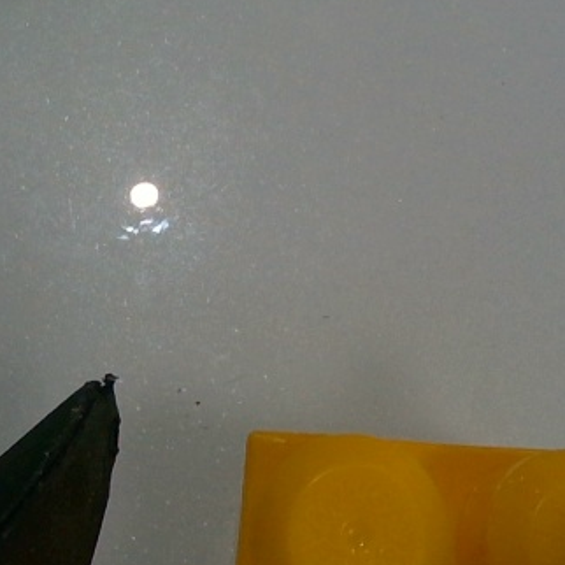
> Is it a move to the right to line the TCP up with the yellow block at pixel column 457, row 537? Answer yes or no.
Yes
